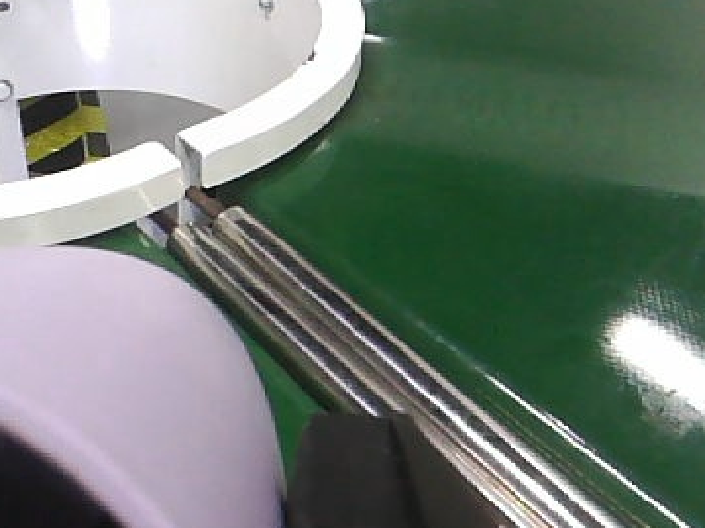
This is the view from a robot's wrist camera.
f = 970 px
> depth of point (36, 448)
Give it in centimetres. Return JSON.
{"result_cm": 8.3}
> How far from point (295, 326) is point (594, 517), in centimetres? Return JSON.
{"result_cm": 20.9}
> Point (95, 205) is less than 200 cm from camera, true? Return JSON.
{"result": true}
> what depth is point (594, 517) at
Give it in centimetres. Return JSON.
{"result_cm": 53.0}
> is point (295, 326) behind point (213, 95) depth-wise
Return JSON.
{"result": false}
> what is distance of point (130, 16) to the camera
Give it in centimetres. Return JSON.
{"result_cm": 112.2}
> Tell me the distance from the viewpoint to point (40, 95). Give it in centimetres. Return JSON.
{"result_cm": 116.9}
